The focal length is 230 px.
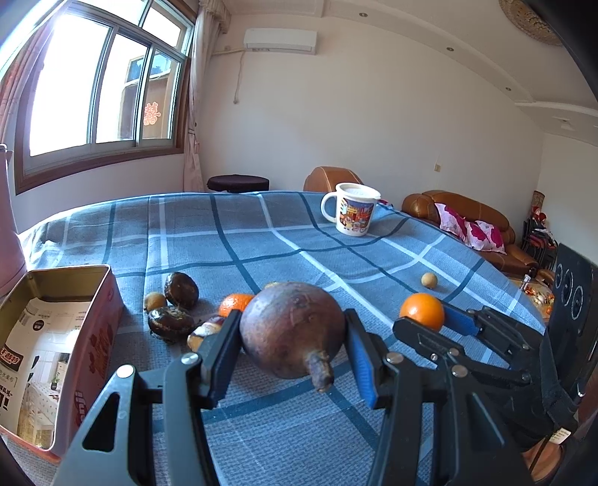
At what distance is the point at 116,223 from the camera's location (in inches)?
12.62

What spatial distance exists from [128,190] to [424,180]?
3.12 metres

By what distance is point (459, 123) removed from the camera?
205.5cm

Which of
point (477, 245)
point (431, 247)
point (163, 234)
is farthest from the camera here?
point (477, 245)

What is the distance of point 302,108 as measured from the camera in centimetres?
213.2

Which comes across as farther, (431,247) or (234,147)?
(234,147)

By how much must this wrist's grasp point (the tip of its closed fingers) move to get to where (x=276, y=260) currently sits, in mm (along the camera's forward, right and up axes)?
(211, -23, 28)

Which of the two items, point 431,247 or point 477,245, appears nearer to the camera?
point 431,247

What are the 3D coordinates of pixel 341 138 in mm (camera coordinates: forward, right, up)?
(2274, 551, 1304)

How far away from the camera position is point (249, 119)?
2.18 m

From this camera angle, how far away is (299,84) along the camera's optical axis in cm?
200.1

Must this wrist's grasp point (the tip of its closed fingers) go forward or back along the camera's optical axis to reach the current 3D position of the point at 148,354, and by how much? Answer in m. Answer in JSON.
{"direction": "forward", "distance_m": 0.025}

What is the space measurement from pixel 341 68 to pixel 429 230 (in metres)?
2.52

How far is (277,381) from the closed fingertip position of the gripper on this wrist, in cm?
7.1

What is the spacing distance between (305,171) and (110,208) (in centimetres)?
234.0

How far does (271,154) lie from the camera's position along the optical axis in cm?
236.3

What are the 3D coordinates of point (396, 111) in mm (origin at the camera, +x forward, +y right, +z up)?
(2081, 1221, 1687)

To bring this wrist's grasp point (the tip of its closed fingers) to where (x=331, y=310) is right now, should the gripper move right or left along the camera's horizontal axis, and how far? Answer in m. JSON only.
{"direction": "right", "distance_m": 0.018}

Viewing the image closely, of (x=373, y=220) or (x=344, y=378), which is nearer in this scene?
(x=344, y=378)

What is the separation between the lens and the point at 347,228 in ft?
1.60

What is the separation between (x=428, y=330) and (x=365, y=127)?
266.4 centimetres

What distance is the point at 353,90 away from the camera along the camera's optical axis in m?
2.01

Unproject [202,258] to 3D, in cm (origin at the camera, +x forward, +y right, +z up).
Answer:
(31.4, -13.0, -0.4)

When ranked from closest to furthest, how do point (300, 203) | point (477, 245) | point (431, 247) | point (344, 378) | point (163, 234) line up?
point (344, 378) → point (163, 234) → point (431, 247) → point (300, 203) → point (477, 245)

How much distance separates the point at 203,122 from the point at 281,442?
2807 millimetres

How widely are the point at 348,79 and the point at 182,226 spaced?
262.3 cm

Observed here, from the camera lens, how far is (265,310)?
9.4 cm
